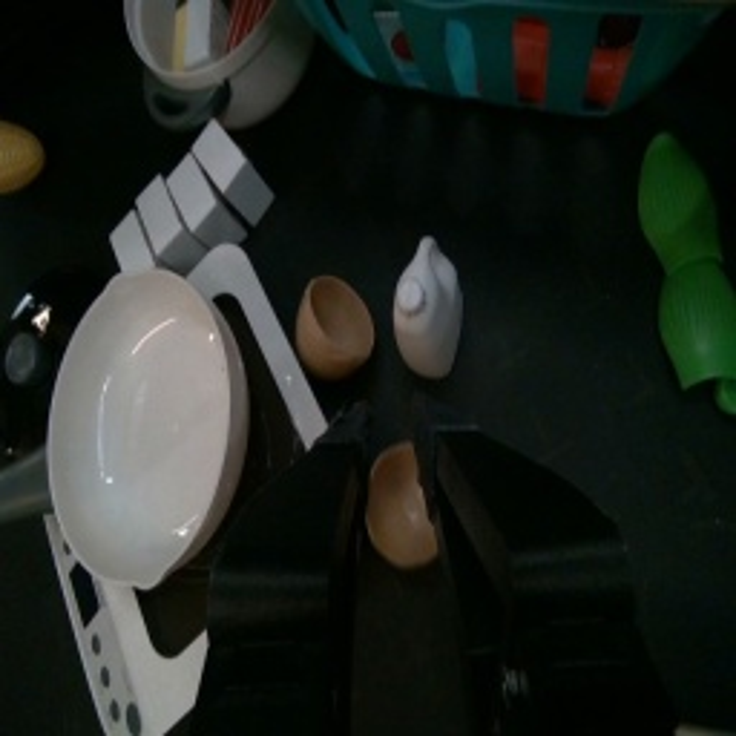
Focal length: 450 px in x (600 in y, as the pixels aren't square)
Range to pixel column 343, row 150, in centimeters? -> 30.7 centimeters
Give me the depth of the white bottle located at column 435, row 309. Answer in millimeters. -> 210 millimeters
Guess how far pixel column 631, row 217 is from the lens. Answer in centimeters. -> 24.9 centimeters
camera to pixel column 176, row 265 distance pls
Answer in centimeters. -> 29.1 centimeters
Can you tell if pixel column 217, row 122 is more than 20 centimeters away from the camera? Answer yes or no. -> yes
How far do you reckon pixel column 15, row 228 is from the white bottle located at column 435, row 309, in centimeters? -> 38.0 centimeters
